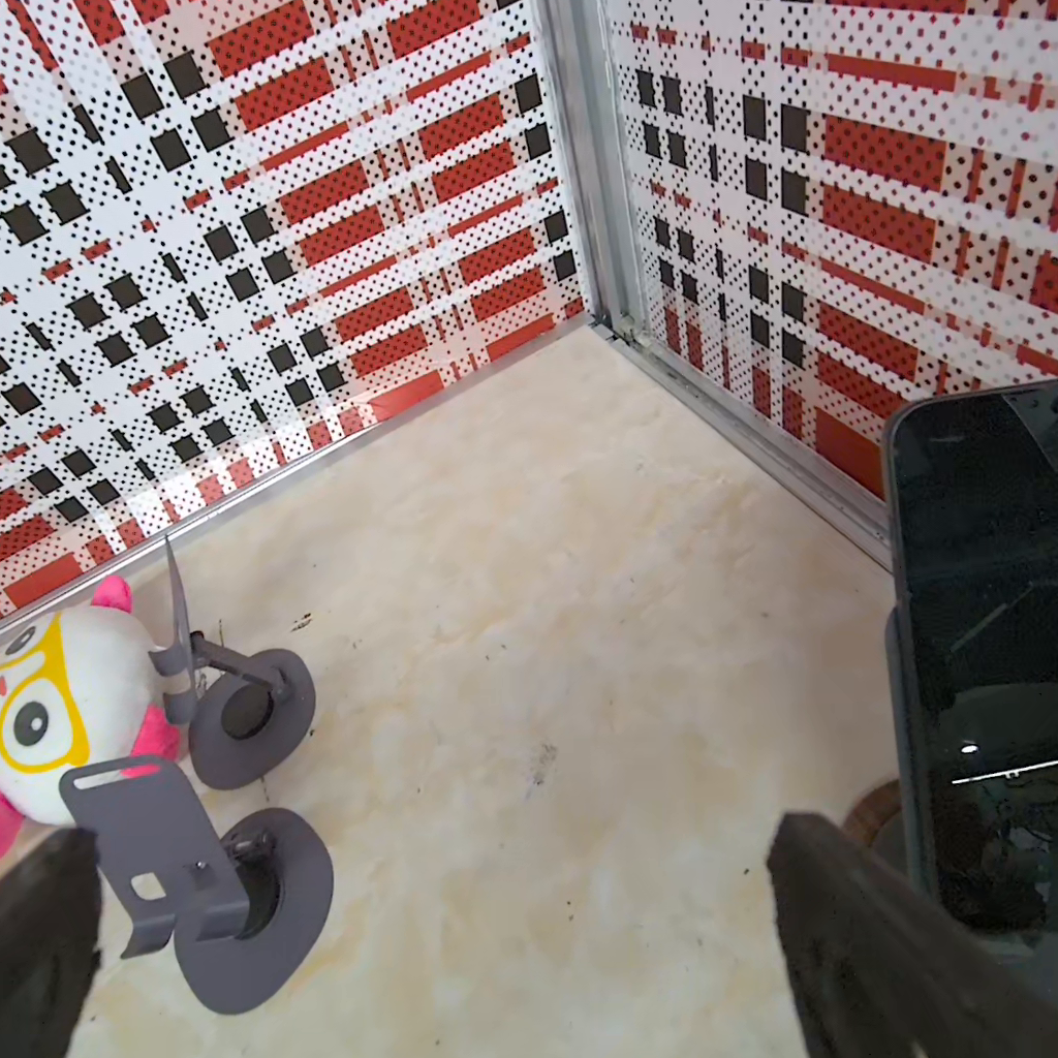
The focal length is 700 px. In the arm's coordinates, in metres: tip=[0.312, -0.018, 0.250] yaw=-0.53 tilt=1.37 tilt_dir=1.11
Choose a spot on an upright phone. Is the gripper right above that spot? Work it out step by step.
Upright phone: pixel (1053, 650)
Spot straight below the gripper: below the image
Gap right in the image ~ 0.144 m
Gap up in the image ~ 0.077 m
Image right, in the arm's axes = (cos(yaw), sin(yaw)) = (cos(-0.53), sin(-0.53)) = (0.863, -0.506)
Image up, in the arm's axes = (-sin(yaw), cos(yaw)) = (0.506, 0.863)
Move = gap right * image right + gap up * image up = 0.144 * (0.863, -0.506) + 0.077 * (0.506, 0.863) = (0.163, -0.006) m
New position = tip + move = (0.312, -0.018) + (0.163, -0.006) = (0.475, -0.024) m
Distance to move = sqrt(0.163**2 + (-0.006)**2) = 0.163 m
Lined up (within 0.02 m)? 0.163 >= 0.02, so no
